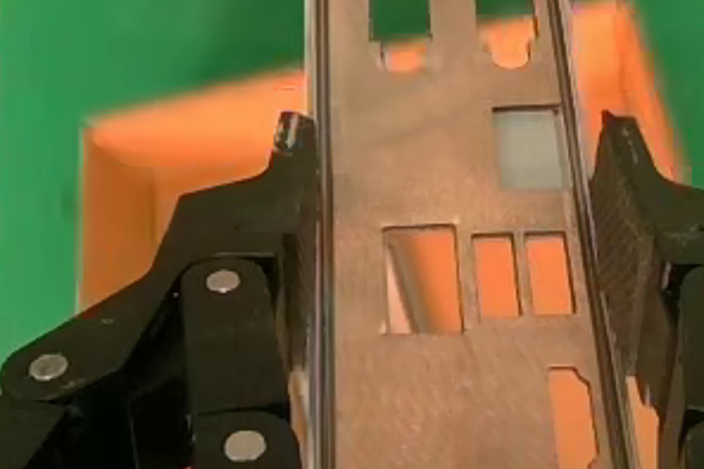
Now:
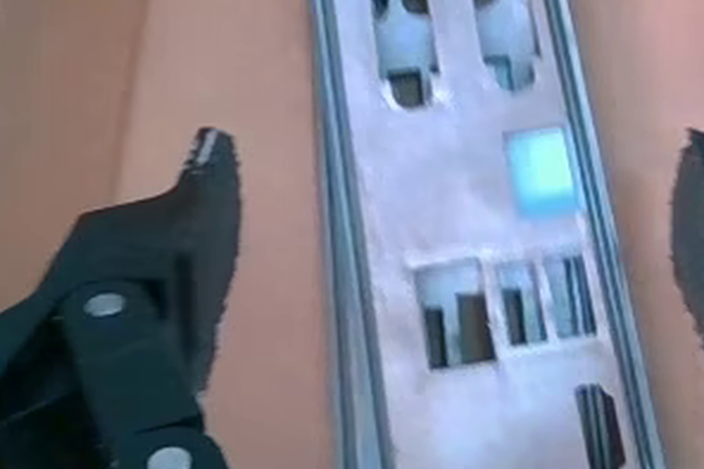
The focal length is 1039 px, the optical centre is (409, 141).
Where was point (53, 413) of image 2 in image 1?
on the gripper
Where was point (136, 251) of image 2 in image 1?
on the gripper
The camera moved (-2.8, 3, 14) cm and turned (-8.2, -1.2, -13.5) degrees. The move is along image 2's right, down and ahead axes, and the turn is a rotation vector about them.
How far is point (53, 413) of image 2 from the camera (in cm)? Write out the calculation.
In image 1: it moves with the camera, so can't triangulate
Depth by eye ~ 11.3 cm
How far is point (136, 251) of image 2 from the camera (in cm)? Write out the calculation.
In image 1: it moves with the camera, so can't triangulate
Depth by eye ~ 13.0 cm
